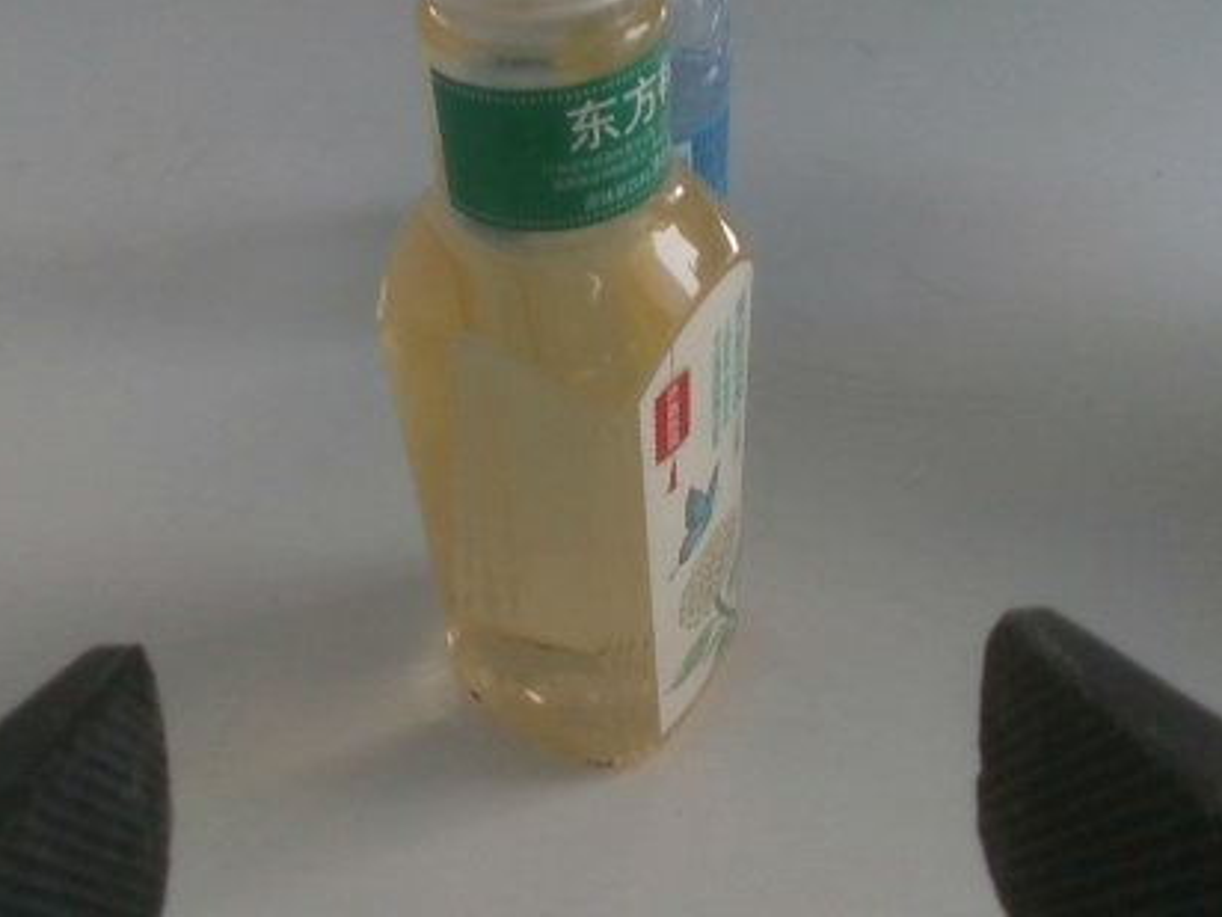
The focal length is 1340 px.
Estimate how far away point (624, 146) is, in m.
0.211
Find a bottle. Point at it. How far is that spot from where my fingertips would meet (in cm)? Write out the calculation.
Where the fingertips would meet: at (585, 732), depth ≈ 11.9 cm
Bottle: at (562, 313), depth ≈ 22.6 cm
Ahead = object depth − fingertip depth = 22.6 − 11.9 = 10.7 cm
Right of the fingertips ≈ 0.0 cm
Down from the fingertips ≈ -4.3 cm
Straight-line distance = √(ahead² + right² + down²) = √(10.7² + 0.0² + (-4.3)²) = 11.5 cm
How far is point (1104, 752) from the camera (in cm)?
9.5
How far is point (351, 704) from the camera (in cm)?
33.4
